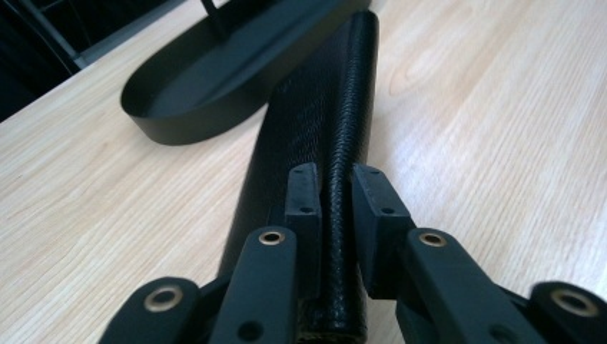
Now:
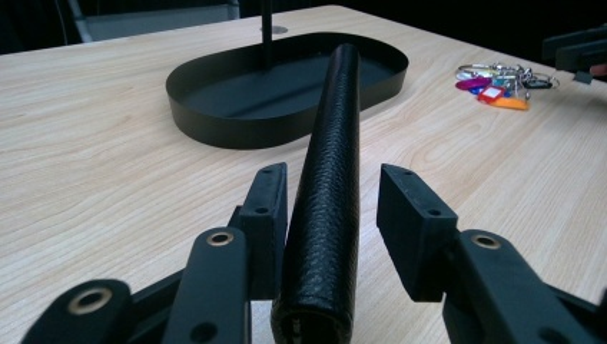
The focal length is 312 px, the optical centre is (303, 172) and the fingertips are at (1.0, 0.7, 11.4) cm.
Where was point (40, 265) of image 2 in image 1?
[51, 315]
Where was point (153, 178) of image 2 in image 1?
[134, 198]
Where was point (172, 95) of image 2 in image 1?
[130, 111]
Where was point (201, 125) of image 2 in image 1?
[169, 128]
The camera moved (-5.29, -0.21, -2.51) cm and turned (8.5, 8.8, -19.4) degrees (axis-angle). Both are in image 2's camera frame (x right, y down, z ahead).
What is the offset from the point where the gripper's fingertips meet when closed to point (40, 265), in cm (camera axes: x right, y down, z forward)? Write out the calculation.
In image 1: (51, 315)
Lens distortion: small
Corrected for the turn = (51, 315) rotated by (-8.5, -8.8, 19.4) degrees = (-116, 278)
Parallax in x = -116 − 40 = -156 px
Pixels from centre = -116 − 303 = -419 px
Depth = (focal length × move right − pixels from centre × move ahead) / parallax = (312 × (-5.29) − (-419) × (-2.51)) / (-156) = (-1650.48 − 1051.69) / (-156) = -2702.17 / (-156) = 17.3 cm
Right of the camera ≈ -14.8 cm
Down from the camera ≈ 5.2 cm
From the fingertips = (right, down, depth) − fingertips = (-14.8, 5.2, 17.3) − (1.0, 0.7, 11.4) = (-15.8, 4.5, 5.9) cm
Between the fingers? no
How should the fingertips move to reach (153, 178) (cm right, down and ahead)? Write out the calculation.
In image 1: (134, 198)
Lens distortion: small
Corrected for the turn = (134, 198) rotated by (-8.5, -8.8, 19.4) degrees = (57, 176)
Parallax in x = 57 − 153 = -96 px
Pixels from centre = 57 − 303 = -246 px
Depth = (focal length × move right − pixels from centre × move ahead) / parallax = (312 × (-5.29) − (-246) × (-2.51)) / (-96) = (-1650.48 − 617.46) / (-96) = -2267.94 / (-96) = 23.6 cm
Right of the camera = (x − centre x) × depth / focal length = (153 − 303) × 23.6 / 312 = -11.3 cm
Down from the camera = (y − centre y) × depth / focal length = (178 − 172) × 23.6 / 312 = 0.5 cm
From the fingertips = (right, down, depth) − fingertips = (-11.3, 0.5, 23.6) − (1.0, 0.7, 11.4) = (-12.3, -0.2, 12.2) cm
Between the fingers? no
